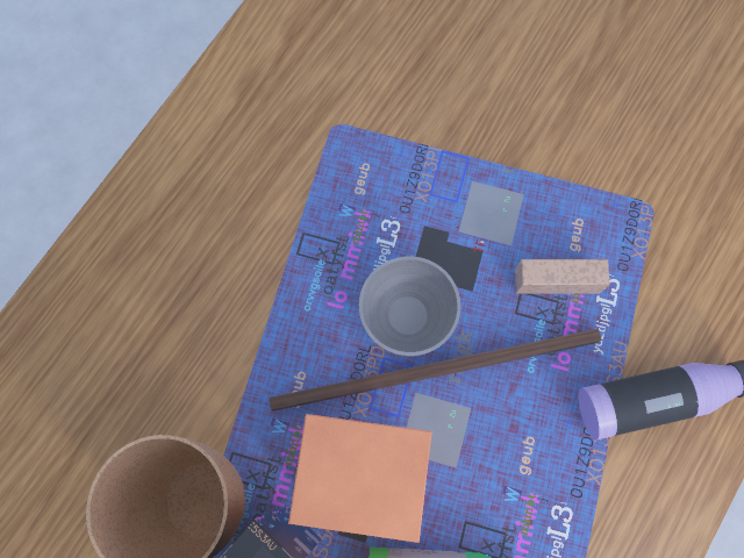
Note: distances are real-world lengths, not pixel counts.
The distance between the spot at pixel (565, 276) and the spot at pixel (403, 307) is 0.144 metres.
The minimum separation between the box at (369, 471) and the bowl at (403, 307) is 0.068 metres.
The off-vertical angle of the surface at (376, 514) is 90 degrees.
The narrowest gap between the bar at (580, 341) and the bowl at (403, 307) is 0.014 metres.
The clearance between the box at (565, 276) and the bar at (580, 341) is 0.035 metres.
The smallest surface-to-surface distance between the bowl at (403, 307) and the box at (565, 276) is 0.059 metres.
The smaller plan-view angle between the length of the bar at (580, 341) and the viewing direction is 81 degrees.
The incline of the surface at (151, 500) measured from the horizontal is 78 degrees.
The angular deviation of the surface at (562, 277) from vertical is 89 degrees.
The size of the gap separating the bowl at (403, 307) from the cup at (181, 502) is 0.150 metres.
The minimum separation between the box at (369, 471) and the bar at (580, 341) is 0.027 metres.
